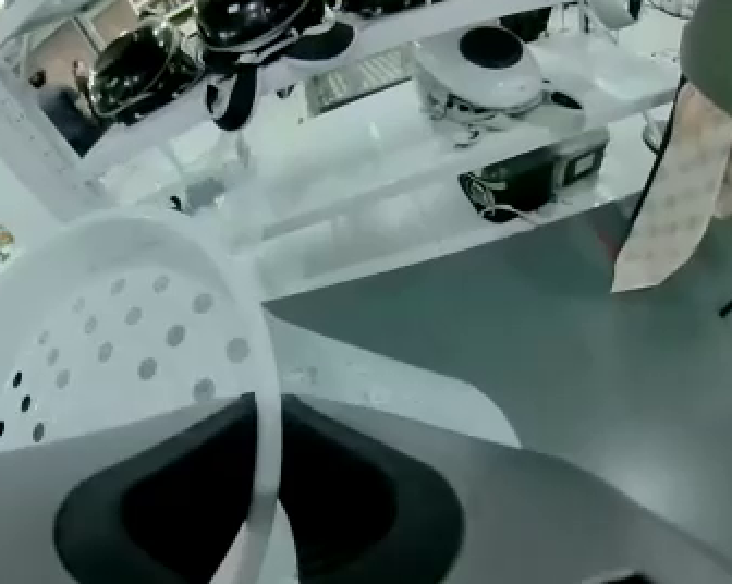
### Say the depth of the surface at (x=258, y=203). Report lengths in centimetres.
Depth: 98.9 centimetres.

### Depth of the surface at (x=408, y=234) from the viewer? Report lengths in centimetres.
I'd estimate 139.8 centimetres.

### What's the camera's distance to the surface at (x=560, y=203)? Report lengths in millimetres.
It's 1350 millimetres away.

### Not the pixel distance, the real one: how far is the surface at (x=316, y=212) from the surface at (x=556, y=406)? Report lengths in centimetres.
I get 82.9 centimetres.

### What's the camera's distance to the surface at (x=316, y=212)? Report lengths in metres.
Looks like 0.922 metres.

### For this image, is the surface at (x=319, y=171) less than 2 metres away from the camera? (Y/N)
Y

